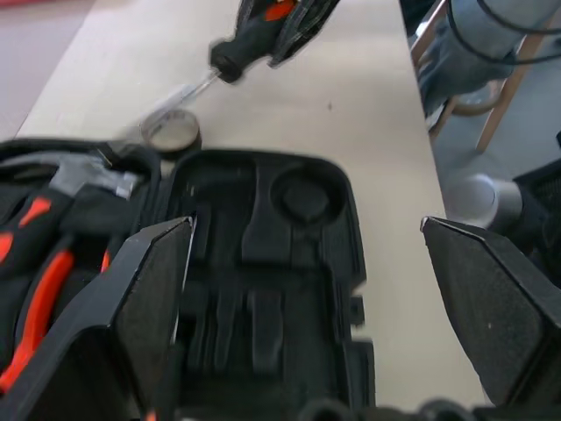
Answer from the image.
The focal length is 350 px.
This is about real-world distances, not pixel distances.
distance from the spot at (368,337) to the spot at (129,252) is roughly 195 millimetres
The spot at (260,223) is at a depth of 249 millimetres.
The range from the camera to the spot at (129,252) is 75 millimetres.
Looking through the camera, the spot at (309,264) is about 241 millimetres away.
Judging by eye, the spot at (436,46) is 737 millimetres from the camera.
